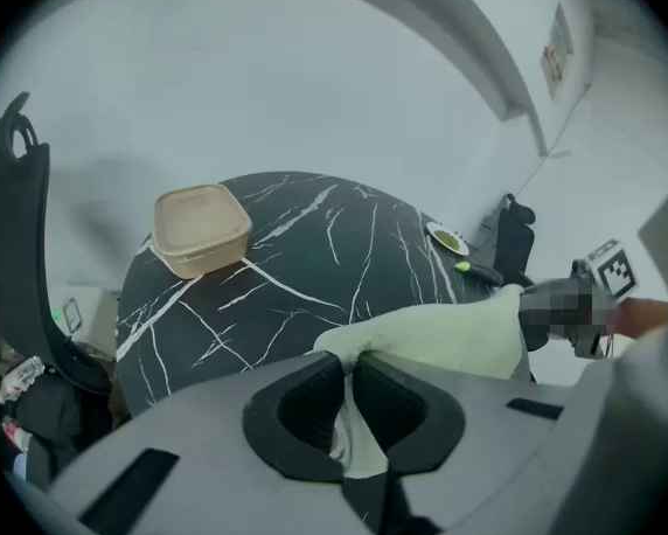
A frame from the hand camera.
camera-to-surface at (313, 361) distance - 9.1cm
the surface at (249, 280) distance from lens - 21.3cm
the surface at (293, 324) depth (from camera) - 19.0cm
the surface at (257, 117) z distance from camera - 41.0cm
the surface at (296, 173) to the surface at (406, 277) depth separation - 23.4cm
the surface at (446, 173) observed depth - 78.1cm
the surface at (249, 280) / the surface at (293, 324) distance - 8.1cm
